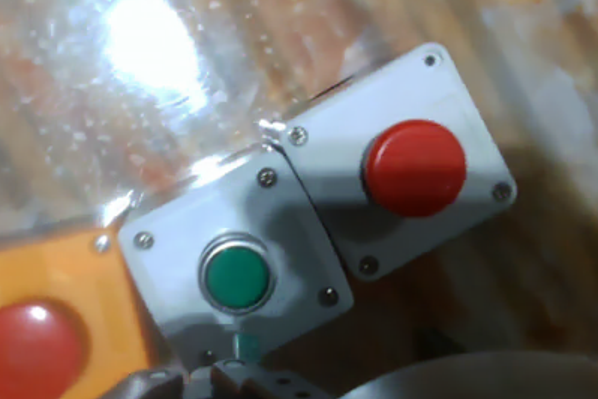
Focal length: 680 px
**If the image is revealed gradually from the bottom up, which of the red cap at pixel (414, 170) or the green cap at pixel (237, 269) appears first?**
The green cap.

**If the red cap at pixel (414, 170) and the green cap at pixel (237, 269) were both pushed leftward across the camera's view, which of the red cap at pixel (414, 170) or the green cap at pixel (237, 269) would be in the lead?**
The green cap.

**Does nudging the red cap at pixel (414, 170) toward the right edge of the picture mean closing in on the green cap at pixel (237, 269) sideways?**
No.

